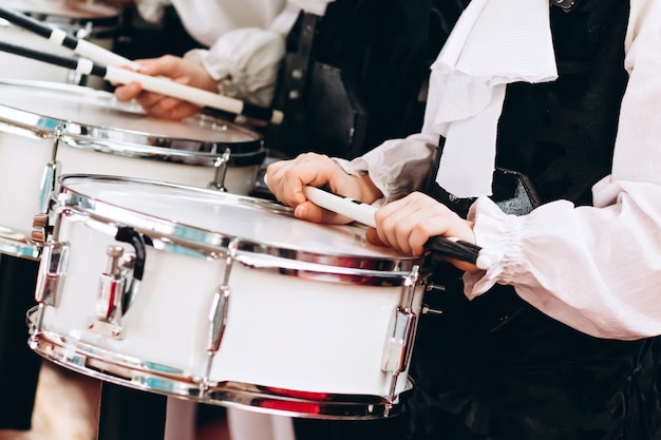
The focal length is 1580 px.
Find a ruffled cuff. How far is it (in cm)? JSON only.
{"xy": [495, 245], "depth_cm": 158.0}
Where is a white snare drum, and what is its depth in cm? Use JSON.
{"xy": [225, 302], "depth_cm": 152.5}
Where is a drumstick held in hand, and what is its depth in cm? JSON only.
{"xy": [369, 220], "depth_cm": 164.5}
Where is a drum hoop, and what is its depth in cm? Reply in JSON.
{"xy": [191, 383], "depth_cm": 155.1}
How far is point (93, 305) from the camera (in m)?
1.578
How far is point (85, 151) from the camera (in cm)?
195.2
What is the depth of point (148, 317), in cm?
155.8
